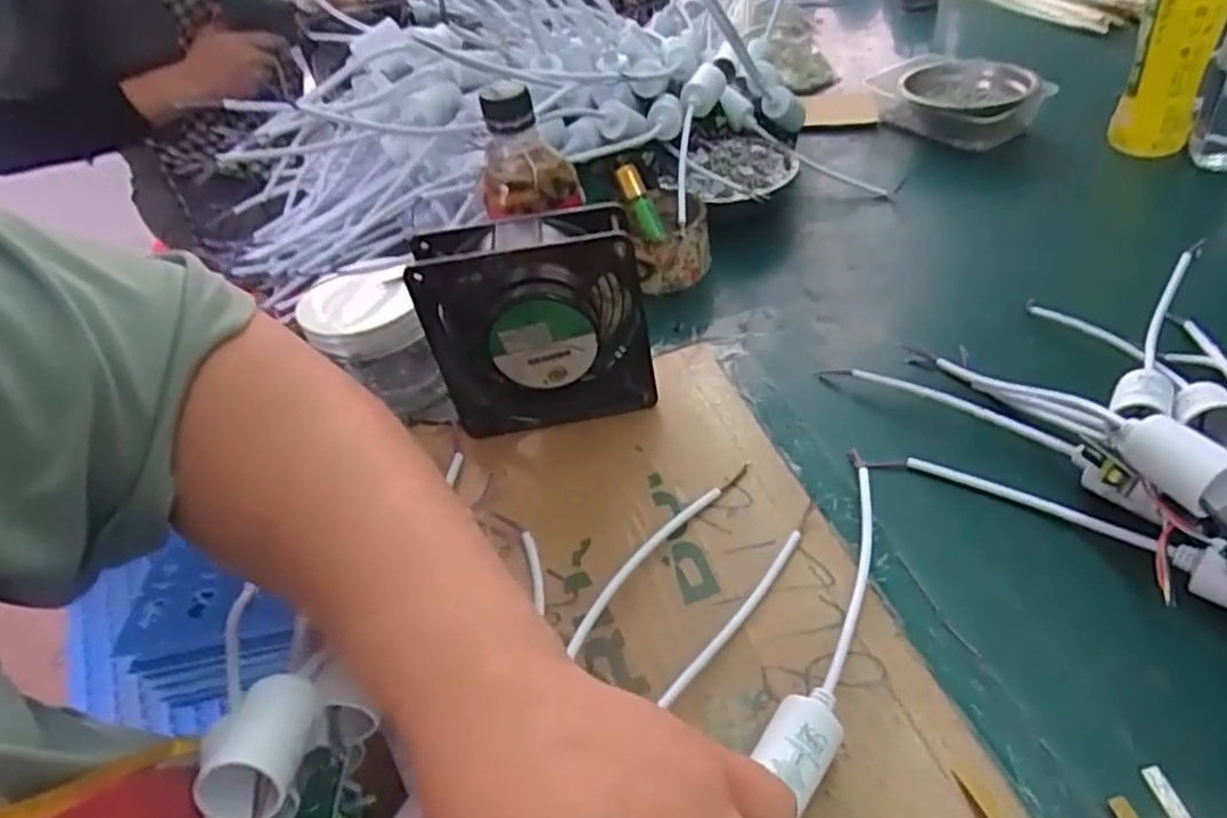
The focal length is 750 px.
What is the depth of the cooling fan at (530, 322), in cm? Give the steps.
Opposite edges: (423, 331), (643, 294)
Real size ≈ 13.3 cm
Size in the image = sqrt((643 - 423)^2 + (331 - 294)^2) = 223 px
Distance from the camera = focal length * real size / size in the image = 750 * 13.3 / 223 = 44.7 cm
